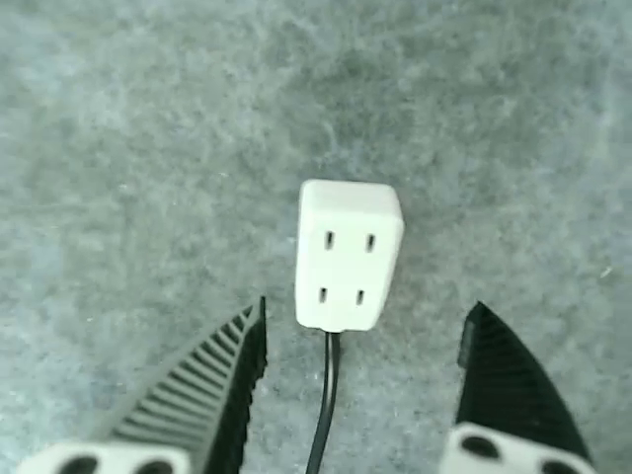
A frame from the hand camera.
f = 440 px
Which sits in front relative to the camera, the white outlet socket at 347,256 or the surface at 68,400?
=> the white outlet socket at 347,256
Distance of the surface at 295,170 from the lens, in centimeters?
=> 14.6 centimeters
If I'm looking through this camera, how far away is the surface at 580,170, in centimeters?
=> 15.0 centimeters
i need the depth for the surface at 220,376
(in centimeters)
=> 9.3 centimeters
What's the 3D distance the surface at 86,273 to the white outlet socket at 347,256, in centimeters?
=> 9.5 centimeters
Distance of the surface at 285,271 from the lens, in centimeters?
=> 16.2 centimeters
